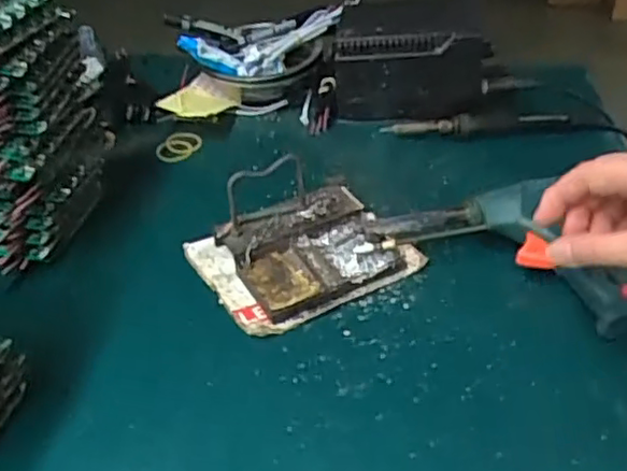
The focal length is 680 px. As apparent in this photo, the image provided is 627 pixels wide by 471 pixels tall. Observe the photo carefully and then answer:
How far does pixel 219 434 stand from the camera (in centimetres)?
39.5

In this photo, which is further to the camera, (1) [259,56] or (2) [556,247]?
(1) [259,56]

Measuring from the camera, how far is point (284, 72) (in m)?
0.688

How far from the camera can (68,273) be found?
0.523 meters

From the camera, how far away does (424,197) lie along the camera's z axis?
0.586 metres

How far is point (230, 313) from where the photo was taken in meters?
0.474

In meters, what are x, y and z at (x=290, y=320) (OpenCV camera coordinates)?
(-0.015, 0.058, 0.462)

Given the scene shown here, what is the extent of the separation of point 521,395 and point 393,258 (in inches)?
5.29

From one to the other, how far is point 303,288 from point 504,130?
281mm

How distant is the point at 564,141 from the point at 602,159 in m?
0.261

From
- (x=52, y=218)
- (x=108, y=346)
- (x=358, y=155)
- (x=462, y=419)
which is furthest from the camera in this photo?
(x=358, y=155)

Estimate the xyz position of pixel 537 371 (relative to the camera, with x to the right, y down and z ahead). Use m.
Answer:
(0.140, 0.085, 0.420)

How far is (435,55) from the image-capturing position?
2.058 ft

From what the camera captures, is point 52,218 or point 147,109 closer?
point 52,218

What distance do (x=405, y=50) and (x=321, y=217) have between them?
0.675 feet

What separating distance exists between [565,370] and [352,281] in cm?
15.4

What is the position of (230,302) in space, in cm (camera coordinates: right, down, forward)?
(-5.8, 4.7, 48.1)

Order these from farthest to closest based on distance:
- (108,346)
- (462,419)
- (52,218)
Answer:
1. (52,218)
2. (108,346)
3. (462,419)

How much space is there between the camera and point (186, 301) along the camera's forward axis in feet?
1.622

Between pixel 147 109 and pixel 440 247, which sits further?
pixel 147 109

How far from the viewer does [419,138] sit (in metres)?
0.640

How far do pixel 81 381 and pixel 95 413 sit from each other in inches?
1.36

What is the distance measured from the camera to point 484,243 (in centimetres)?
50.9
